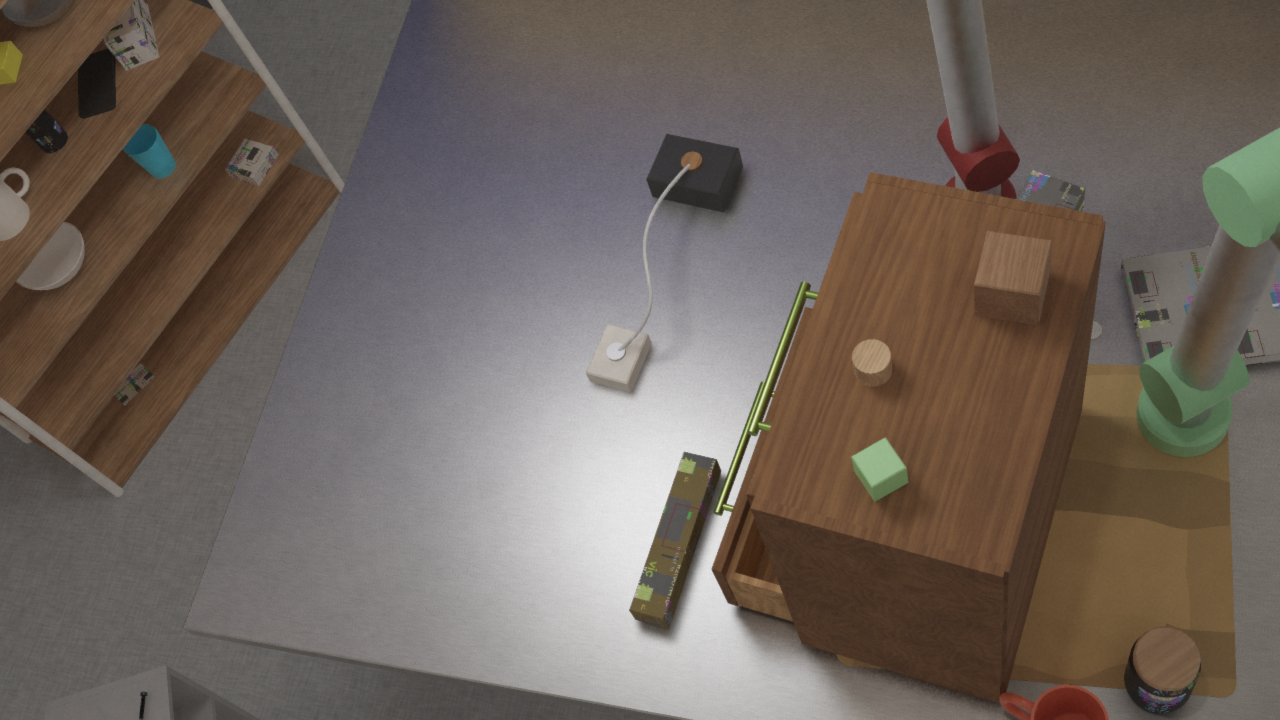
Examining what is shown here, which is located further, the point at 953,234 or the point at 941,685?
the point at 941,685

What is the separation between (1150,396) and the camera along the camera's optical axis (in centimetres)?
159.7

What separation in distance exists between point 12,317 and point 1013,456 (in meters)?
2.134

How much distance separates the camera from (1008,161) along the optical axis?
66.66 inches

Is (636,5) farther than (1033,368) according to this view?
Yes

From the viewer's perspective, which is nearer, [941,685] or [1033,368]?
[1033,368]

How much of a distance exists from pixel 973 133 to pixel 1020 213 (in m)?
0.310

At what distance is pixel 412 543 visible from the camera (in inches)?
70.43

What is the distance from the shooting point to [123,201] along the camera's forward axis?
111.98 inches

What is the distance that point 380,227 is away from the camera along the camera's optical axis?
2021 millimetres

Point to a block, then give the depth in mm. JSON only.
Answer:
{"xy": [1012, 278], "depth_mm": 1269}

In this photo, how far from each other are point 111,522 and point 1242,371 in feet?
7.386

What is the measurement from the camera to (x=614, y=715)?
8.479 ft

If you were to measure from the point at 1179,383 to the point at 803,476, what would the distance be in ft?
1.607

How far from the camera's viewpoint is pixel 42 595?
115.62 inches

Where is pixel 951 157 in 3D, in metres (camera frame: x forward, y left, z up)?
(1.714, -0.362, 0.235)

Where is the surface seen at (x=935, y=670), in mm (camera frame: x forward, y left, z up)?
(1533, -307, -323)

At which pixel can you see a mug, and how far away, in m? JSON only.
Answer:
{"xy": [1057, 705], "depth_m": 1.527}

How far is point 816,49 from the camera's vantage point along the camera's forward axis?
6.586 feet
